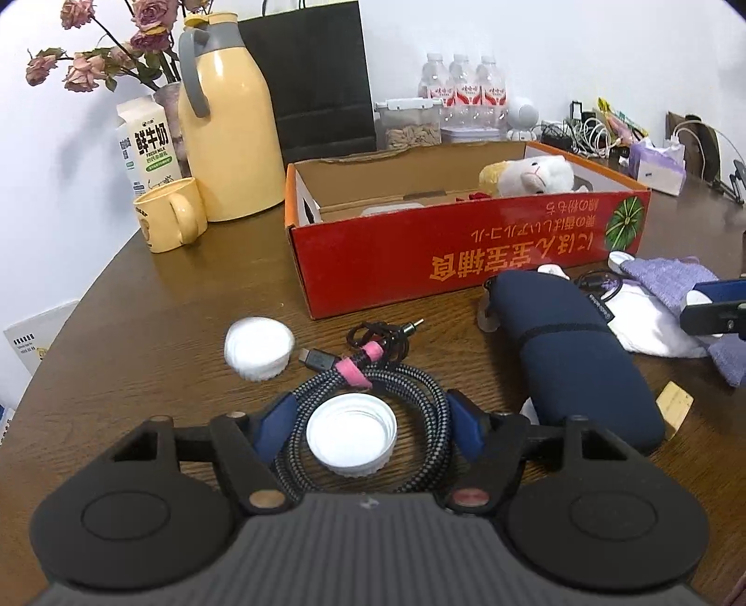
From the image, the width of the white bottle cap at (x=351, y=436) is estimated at 1.6 inches.
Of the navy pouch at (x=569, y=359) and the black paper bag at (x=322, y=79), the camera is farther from the black paper bag.
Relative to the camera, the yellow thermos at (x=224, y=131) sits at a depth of 15.2 inches.
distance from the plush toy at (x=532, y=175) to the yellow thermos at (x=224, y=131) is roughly 14.7 inches
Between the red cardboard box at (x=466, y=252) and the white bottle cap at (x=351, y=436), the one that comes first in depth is the white bottle cap.
